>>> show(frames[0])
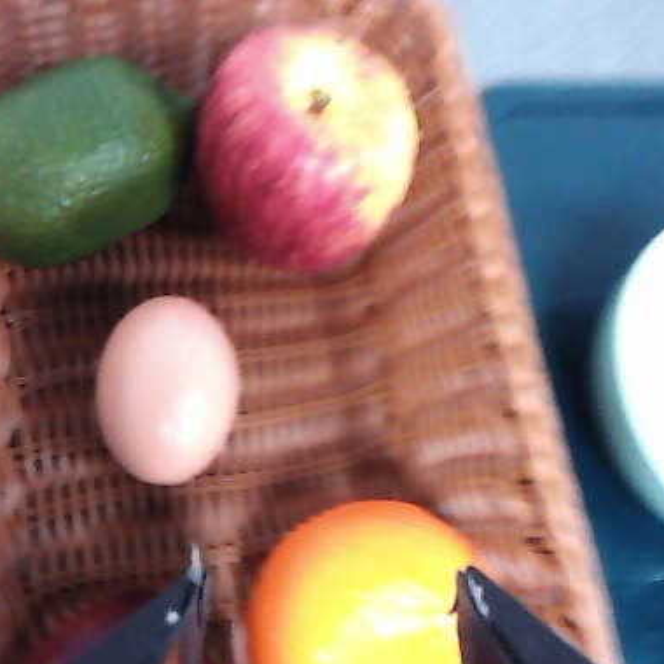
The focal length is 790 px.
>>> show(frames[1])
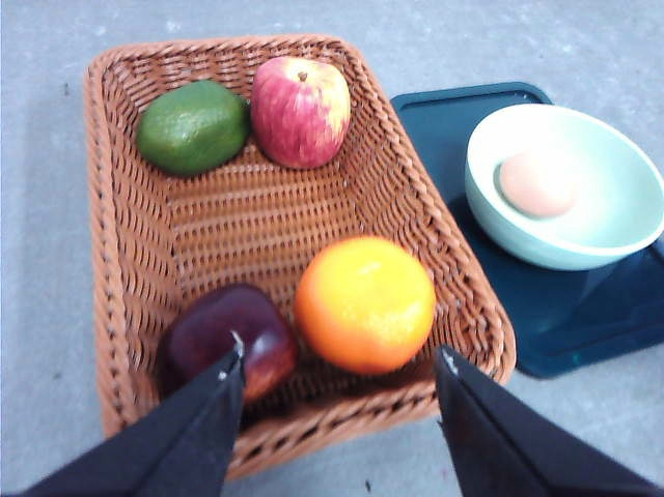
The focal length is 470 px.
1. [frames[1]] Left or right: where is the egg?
Right
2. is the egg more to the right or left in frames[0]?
Left
